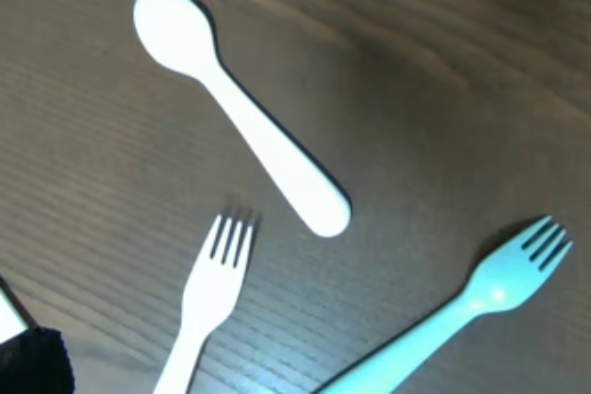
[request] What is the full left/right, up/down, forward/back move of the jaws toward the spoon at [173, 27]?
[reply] Left 8.0 centimetres / up 0.1 centimetres / forward 22.4 centimetres.
